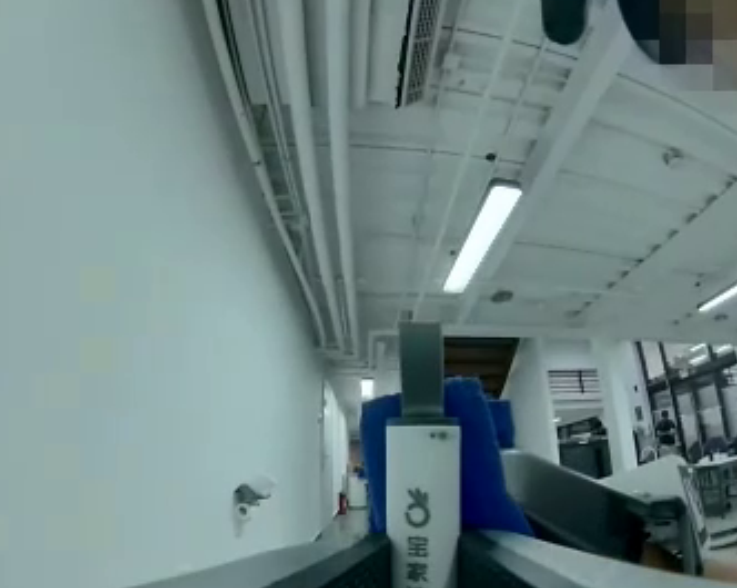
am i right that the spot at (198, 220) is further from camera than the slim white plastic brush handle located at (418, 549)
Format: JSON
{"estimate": true}
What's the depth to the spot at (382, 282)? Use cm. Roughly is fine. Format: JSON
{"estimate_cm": 334}
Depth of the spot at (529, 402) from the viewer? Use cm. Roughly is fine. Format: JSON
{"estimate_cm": 357}
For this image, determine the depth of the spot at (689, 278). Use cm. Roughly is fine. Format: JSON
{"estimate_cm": 281}
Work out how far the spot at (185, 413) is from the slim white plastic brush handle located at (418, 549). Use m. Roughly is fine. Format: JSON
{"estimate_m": 1.27}
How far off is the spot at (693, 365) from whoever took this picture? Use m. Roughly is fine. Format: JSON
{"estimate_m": 3.58}
